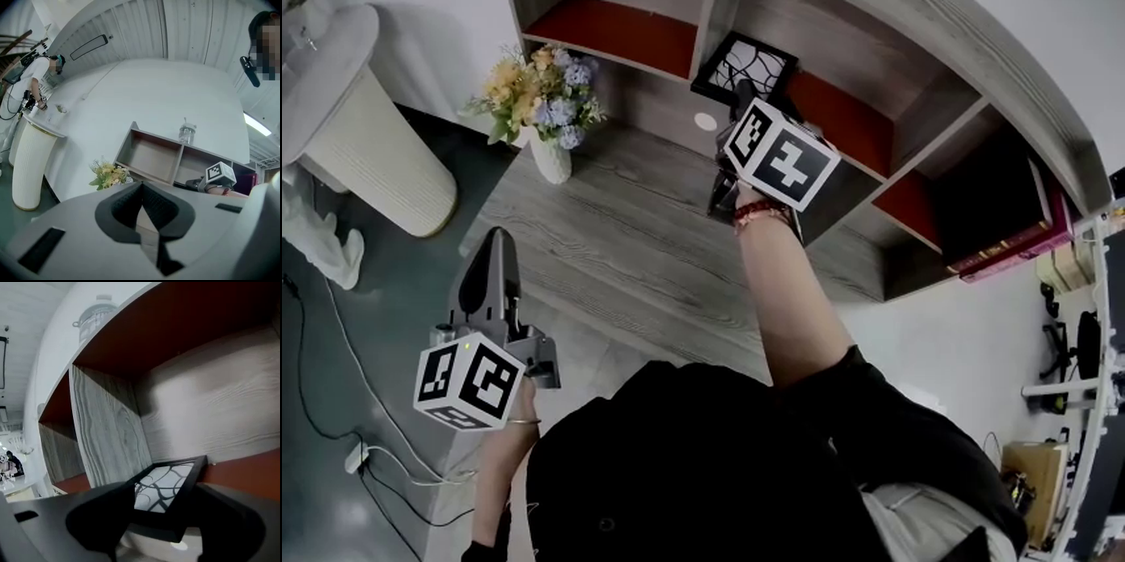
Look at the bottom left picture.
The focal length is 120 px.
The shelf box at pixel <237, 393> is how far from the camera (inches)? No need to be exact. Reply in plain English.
From where the picture was taken, the shelf box at pixel <237, 393> is about 6 inches away.
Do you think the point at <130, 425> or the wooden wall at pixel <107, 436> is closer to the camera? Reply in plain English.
Comparing how far the point at <130, 425> and the wooden wall at pixel <107, 436> are from the camera, the nearer is the wooden wall at pixel <107, 436>.
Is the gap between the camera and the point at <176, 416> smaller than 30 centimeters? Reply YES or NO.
YES
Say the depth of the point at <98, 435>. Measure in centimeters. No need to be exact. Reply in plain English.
The camera sees the point at <98, 435> at a depth of 16 centimeters.
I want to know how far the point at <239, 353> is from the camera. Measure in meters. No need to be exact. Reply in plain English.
The camera is separated from the point at <239, 353> by 0.13 meters.
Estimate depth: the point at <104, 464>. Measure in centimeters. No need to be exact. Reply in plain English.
Measured from the camera, the point at <104, 464> is 16 centimeters away.
